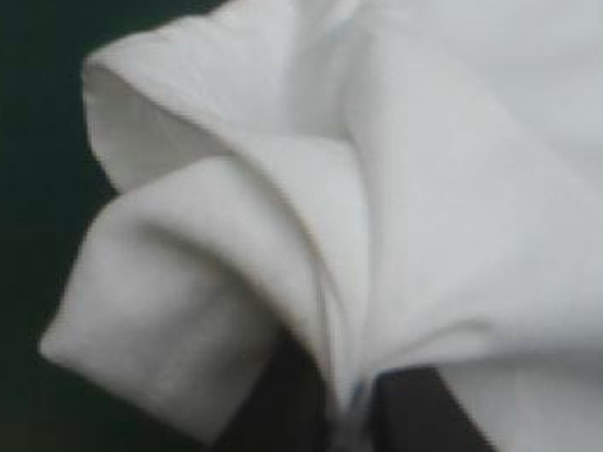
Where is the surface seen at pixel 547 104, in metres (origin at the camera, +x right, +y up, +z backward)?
(0.071, 0.035, -0.236)

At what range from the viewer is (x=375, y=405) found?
9.8cm

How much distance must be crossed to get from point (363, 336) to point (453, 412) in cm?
2.0

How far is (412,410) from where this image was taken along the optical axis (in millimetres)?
92

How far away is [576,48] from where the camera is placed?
0.25 metres

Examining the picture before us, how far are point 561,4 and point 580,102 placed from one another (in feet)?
0.13

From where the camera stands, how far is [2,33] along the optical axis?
0.967ft

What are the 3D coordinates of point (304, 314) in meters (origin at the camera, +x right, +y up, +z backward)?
(0.000, -0.012, -0.112)

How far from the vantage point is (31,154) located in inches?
11.26

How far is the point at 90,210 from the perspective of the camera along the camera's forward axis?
0.28 m

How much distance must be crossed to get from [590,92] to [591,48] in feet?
0.06

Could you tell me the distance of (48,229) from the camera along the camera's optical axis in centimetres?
28.1

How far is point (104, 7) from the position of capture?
11.53 inches

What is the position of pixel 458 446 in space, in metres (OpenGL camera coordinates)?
(0.016, -0.022, -0.085)

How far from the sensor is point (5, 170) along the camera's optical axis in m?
0.29
